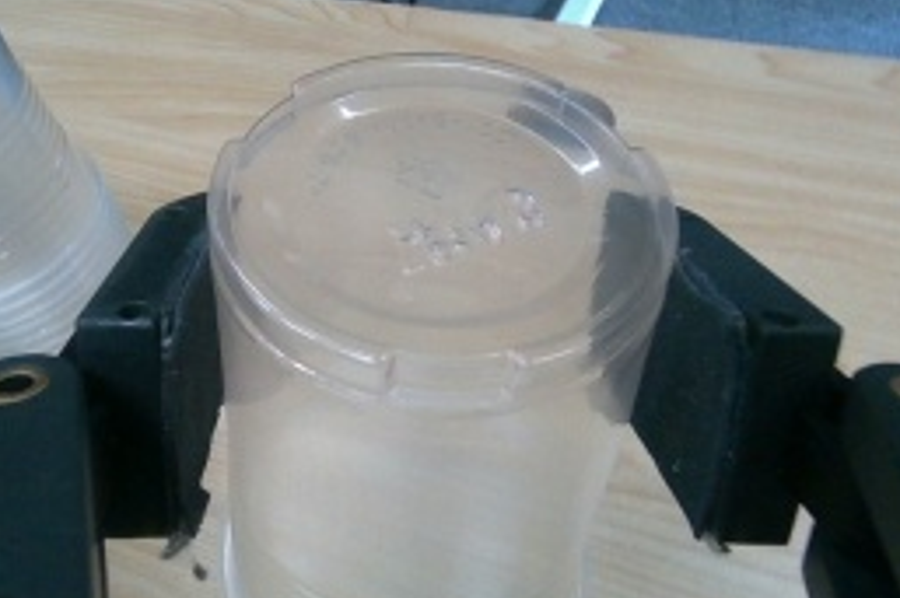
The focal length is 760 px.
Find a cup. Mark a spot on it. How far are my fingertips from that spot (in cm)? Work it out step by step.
Where the fingertips would meet: at (402, 274), depth ≈ 11.2 cm
Cup: at (442, 225), depth ≈ 8.6 cm
Ahead = object depth − fingertip depth = 8.6 − 11.2 = -2.6 cm
Right of the fingertips ≈ 0.3 cm
Down from the fingertips ≈ -0.7 cm
Straight-line distance = √(ahead² + right² + down²) = √((-2.6)² + 0.3² + (-0.7)²) = 2.7 cm
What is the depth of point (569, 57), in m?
0.401
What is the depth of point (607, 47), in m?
0.403
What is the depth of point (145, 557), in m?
0.243
